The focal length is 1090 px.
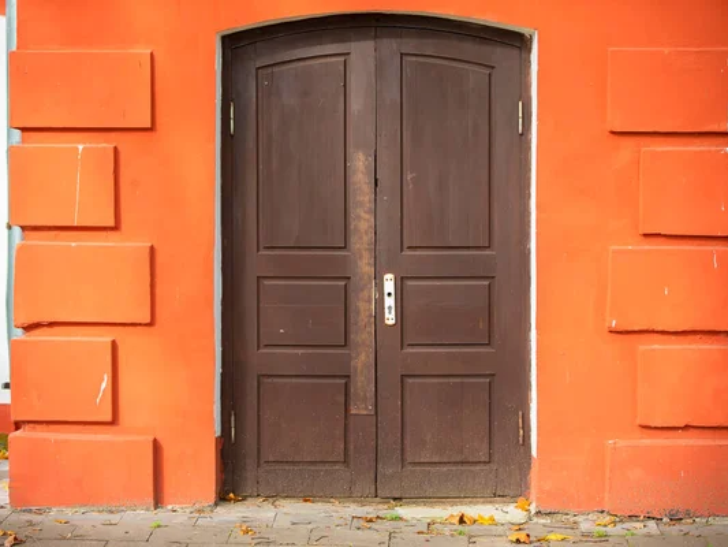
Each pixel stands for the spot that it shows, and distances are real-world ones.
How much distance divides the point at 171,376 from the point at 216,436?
402mm

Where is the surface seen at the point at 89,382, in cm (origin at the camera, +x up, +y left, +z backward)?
(-57, 144, -572)

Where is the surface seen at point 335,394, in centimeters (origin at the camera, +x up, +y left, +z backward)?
(-65, 15, -587)

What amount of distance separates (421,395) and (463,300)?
1.85 feet

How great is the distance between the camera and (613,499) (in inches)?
223

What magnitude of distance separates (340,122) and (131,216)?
47.8 inches

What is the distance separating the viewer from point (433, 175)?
5.81 metres

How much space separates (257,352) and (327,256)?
2.10 feet

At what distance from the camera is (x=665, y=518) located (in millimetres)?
5662

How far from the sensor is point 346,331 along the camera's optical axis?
585 cm

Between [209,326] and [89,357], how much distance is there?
2.14 ft

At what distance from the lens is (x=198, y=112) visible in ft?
18.7

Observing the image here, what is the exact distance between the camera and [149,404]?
5747 mm

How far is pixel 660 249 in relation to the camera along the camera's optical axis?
5610 mm

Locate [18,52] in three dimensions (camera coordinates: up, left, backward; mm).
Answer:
(1150, 1801, -5656)

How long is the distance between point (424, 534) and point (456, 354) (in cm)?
97

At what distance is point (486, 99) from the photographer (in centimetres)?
579

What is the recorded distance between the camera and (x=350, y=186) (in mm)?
5808
